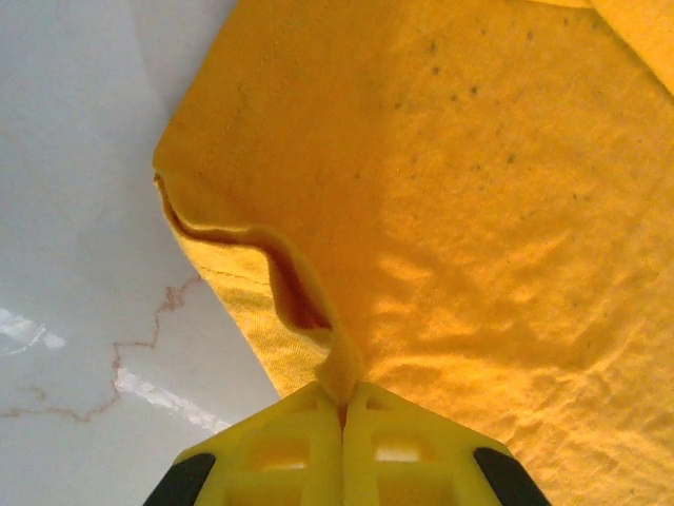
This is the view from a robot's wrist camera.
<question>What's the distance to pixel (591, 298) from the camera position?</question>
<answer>Approx. 18.5 cm</answer>
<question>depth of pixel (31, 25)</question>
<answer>Approx. 9.6 cm</answer>
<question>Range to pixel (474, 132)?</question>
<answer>Approx. 14.6 cm</answer>
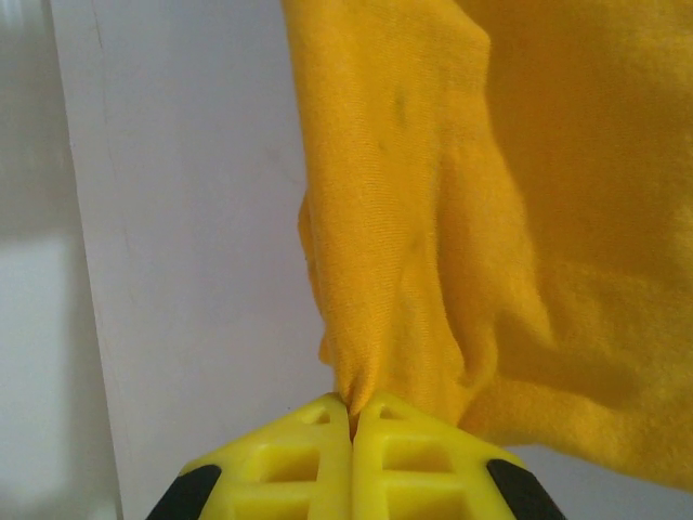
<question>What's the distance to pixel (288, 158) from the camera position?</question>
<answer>Approx. 20.2 cm</answer>
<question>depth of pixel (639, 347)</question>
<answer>Approx. 11.7 cm</answer>
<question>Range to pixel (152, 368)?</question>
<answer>Approx. 31.1 cm</answer>
